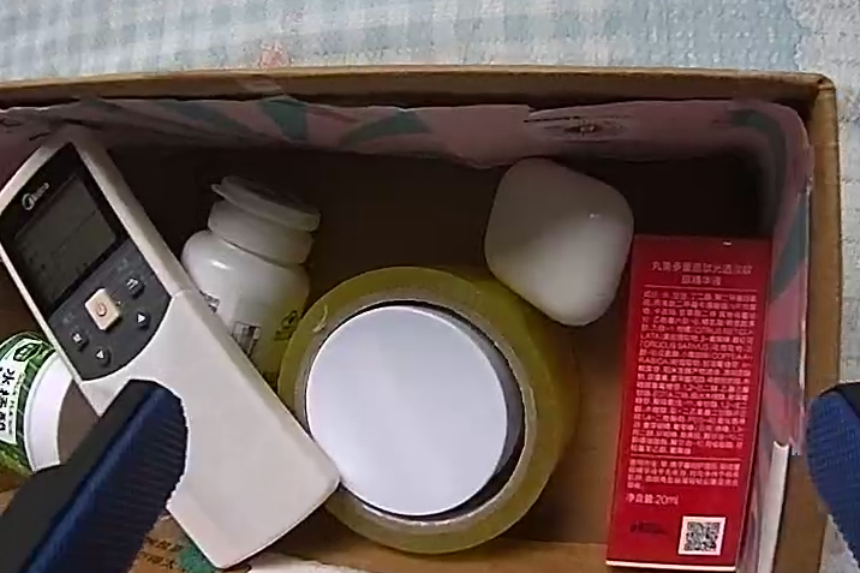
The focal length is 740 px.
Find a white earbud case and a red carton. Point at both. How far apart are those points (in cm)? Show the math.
White earbud case: at (557, 243), depth ≈ 21.2 cm
Red carton: at (688, 405), depth ≈ 20.1 cm
Difference in the image plane ≈ 6.1 cm
Depth difference = 21.2 − 20.1 = 1.1 cm
Total distance = √(difference in the image plane² + depth difference²) = √(6.1² + 1.1²) = 6.2 cm
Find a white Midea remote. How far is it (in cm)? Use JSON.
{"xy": [142, 321], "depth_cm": 21.9}
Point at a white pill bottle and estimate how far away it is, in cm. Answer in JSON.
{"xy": [249, 256], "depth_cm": 24.2}
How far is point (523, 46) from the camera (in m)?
0.26
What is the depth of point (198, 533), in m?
0.21
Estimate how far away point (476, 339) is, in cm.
21.7
